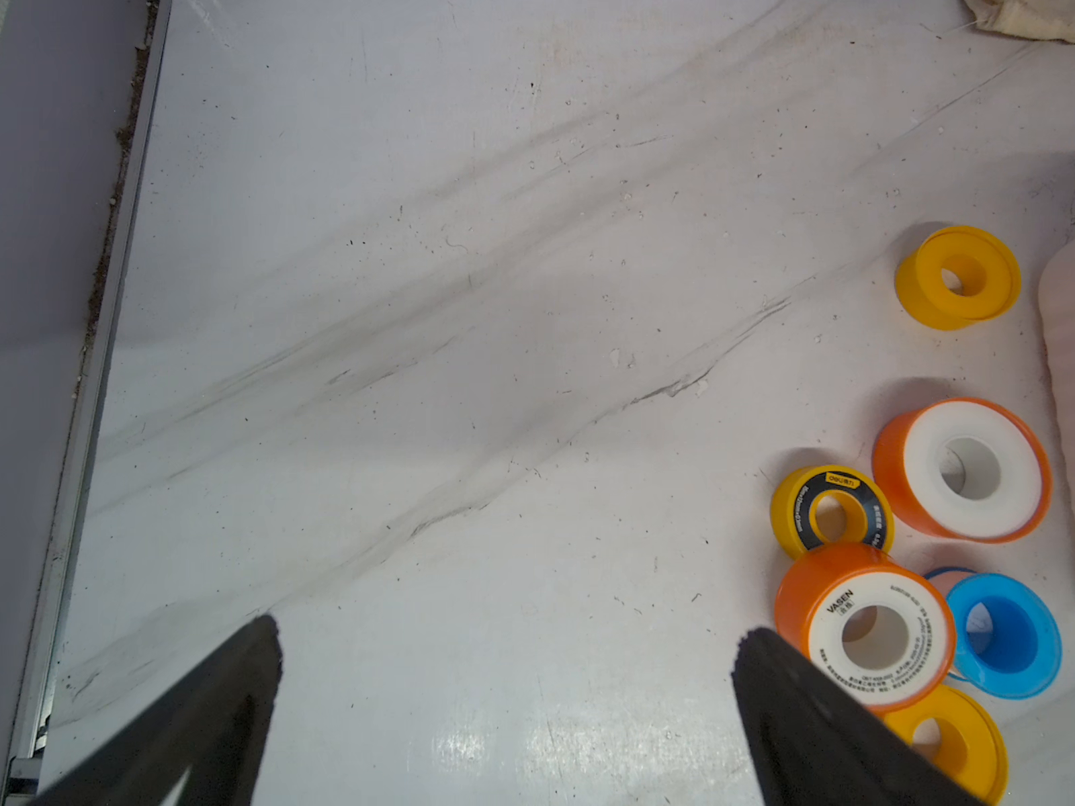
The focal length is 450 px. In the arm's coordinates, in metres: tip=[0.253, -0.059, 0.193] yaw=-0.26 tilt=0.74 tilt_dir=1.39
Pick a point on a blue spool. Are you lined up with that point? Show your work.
Blue spool: at (1010, 664)
Spot straight below the gripper: (546, 574)
Error right in the image ≈ 0.233 m
Error up in the image ≈ -0.038 m
Image right, in the arm's axes = (cos(yaw), sin(yaw)) = (cos(-0.26), sin(-0.26)) = (0.966, -0.257)
Image up, in the arm's axes = (-sin(yaw), cos(yaw)) = (0.257, 0.966)
Move = error right * image right + error up * image up = 0.233 * (0.966, -0.257) + (-0.038) * (0.257, 0.966) = (0.215, -0.097) m
New position = tip + move = (0.253, -0.059) + (0.215, -0.097) = (0.468, -0.156) m
Distance to move = sqrt(0.215^2 + (-0.097)^2) = 0.236 m
Lined up (within 0.02 m)? 0.236 >= 0.02, so no
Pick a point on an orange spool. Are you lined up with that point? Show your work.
Orange spool: at (863, 614)
Spot straight below the gripper: (546, 574)
Error right in the image ≈ 0.165 m
Error up in the image ≈ -0.017 m
Image right, in the arm's axes = (cos(yaw), sin(yaw)) = (cos(-0.26), sin(-0.26)) = (0.966, -0.257)
Image up, in the arm's axes = (-sin(yaw), cos(yaw)) = (0.257, 0.966)
Move = error right * image right + error up * image up = 0.165 * (0.966, -0.257) + (-0.017) * (0.257, 0.966) = (0.155, -0.059) m
New position = tip + move = (0.253, -0.059) + (0.155, -0.059) = (0.408, -0.118) m
Distance to move = sqrt(0.155^2 + (-0.059)^2) = 0.166 m
Lined up (within 0.02 m)? 0.166 >= 0.02, so no
